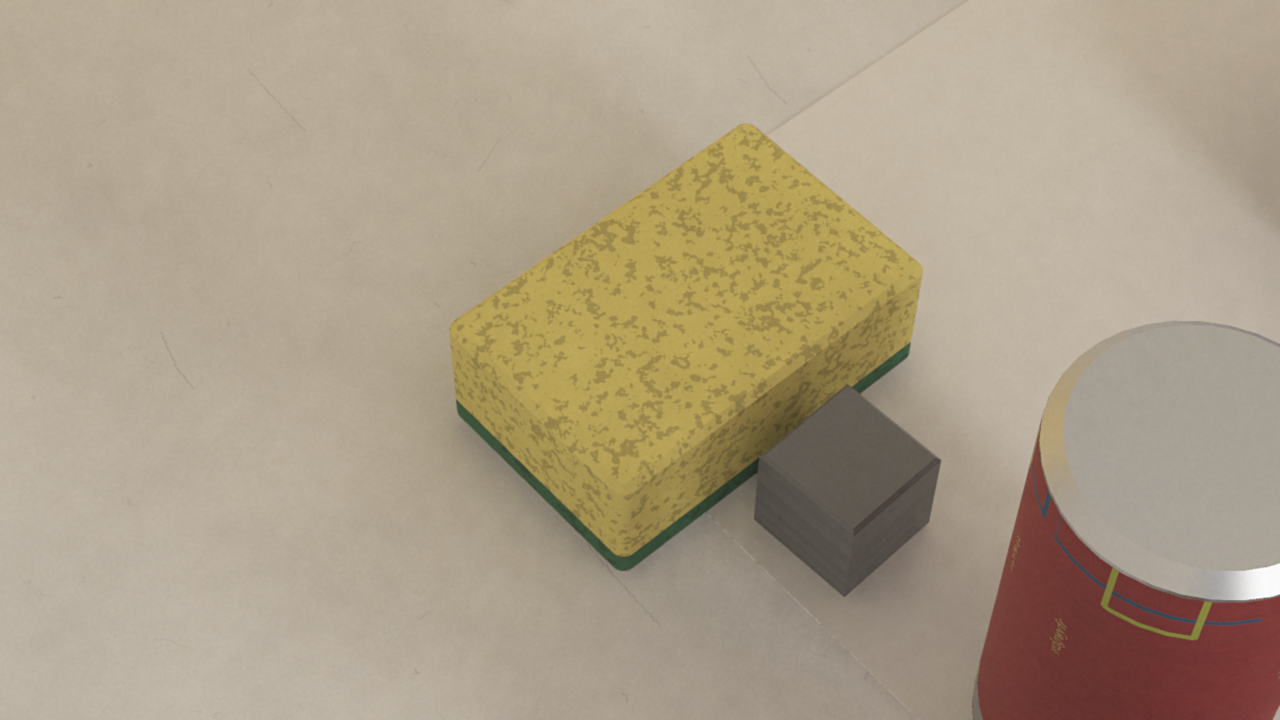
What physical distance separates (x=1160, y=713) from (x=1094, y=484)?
0.060 m

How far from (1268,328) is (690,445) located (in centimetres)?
17.1

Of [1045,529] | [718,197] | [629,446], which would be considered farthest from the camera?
[718,197]

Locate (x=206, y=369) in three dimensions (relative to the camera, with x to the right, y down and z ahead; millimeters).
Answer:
(-114, 2, 635)

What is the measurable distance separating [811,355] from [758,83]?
0.420 feet

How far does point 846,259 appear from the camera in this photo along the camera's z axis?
1.995 ft

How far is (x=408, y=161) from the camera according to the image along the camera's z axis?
67.6 centimetres

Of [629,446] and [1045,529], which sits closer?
[1045,529]

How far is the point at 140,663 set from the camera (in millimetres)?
585

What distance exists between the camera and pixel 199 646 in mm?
587

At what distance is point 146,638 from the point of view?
0.589 metres

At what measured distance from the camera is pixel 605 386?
1.920 feet

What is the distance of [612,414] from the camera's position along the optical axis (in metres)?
0.580

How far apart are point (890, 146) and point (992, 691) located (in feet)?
0.623

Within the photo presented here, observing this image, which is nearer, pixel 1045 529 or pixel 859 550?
pixel 1045 529

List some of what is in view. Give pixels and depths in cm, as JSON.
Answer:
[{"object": "sponge", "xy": [682, 341], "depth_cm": 59.3}]

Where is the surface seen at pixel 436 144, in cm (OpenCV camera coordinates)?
(-5.7, -6.0, 68.0)

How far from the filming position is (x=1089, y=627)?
0.486 m
